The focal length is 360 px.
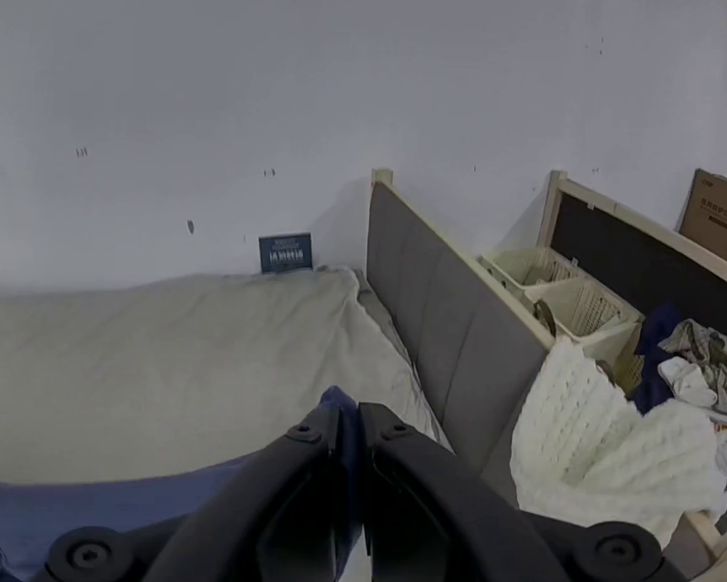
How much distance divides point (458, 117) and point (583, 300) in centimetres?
88.9

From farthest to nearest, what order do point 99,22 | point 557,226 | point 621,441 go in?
point 557,226
point 99,22
point 621,441

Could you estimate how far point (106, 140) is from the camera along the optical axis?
0.844 m

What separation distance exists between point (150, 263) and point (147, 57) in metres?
0.672

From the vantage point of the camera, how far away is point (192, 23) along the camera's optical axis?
748 mm

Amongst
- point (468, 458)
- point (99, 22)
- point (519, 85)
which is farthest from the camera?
point (519, 85)

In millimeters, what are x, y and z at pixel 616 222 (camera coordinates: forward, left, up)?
(1105, -941, 230)

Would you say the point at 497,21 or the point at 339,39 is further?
the point at 497,21

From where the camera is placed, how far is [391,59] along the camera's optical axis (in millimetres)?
961

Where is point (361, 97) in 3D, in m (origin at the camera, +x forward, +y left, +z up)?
(1.006, 0.003, 0.596)

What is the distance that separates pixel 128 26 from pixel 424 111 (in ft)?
3.217

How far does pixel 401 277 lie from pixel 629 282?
0.911 m

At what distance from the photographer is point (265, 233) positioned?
1.161m

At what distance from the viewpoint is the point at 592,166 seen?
140.1 cm

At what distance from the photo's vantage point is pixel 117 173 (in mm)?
907

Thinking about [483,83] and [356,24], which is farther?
[483,83]

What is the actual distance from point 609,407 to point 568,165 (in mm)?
1381

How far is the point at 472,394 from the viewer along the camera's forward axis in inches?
22.64

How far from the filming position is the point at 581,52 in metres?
1.088

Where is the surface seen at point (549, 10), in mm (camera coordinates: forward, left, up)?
(964, -724, 1045)

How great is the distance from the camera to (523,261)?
151.8 cm

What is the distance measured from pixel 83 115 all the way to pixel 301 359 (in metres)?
0.974

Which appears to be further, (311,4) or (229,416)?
(311,4)
